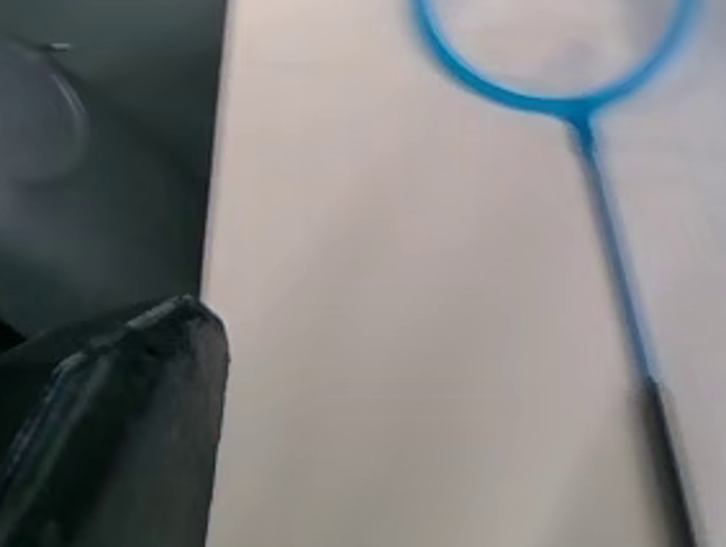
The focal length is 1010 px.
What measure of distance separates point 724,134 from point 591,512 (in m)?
0.11

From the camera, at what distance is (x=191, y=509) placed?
0.289 ft

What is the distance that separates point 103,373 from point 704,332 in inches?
6.72

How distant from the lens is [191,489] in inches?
3.47

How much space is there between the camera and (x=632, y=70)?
10.26 inches

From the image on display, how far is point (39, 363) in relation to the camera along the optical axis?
0.08 metres

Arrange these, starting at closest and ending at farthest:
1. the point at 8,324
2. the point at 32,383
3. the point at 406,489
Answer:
the point at 32,383
the point at 406,489
the point at 8,324

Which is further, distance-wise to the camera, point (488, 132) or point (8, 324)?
point (8, 324)

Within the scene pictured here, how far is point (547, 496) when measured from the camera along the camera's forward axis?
0.20 m

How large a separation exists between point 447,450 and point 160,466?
0.443 feet

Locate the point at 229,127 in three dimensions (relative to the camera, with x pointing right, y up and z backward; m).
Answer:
(-0.034, 0.038, -0.266)

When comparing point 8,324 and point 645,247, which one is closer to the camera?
point 645,247

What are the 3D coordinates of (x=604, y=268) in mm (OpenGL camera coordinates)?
(56, 1, -228)

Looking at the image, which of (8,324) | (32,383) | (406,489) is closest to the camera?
(32,383)

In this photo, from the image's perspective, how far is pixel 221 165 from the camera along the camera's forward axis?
10.17 inches

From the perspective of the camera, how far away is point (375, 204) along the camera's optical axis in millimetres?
245

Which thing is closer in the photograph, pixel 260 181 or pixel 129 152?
pixel 260 181

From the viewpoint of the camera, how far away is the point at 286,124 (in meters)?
0.26

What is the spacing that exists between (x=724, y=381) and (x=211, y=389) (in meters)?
0.15

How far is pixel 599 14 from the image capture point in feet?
0.90

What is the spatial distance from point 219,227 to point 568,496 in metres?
0.10

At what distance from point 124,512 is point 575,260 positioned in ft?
0.56

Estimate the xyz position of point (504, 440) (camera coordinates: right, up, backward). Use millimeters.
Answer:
(29, -35, -209)
